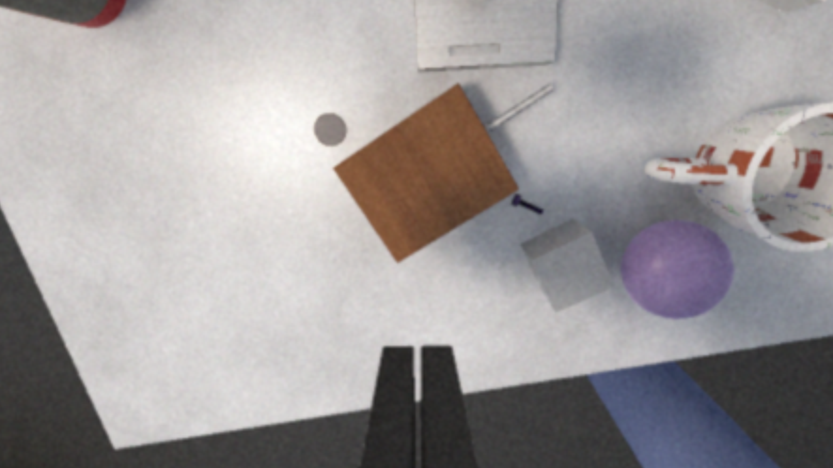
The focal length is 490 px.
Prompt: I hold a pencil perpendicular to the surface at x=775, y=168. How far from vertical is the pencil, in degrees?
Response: Around 0 deg

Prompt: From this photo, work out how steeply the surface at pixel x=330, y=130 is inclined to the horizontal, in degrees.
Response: Around 0 deg

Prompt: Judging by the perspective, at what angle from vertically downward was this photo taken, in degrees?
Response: Around 14 deg

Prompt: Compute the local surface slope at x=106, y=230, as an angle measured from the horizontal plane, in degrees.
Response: Around 0 deg

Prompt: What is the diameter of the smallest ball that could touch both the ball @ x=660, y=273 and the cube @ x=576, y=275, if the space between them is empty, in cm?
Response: Around 0.8 centimetres

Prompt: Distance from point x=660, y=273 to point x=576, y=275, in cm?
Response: Around 4.3 centimetres

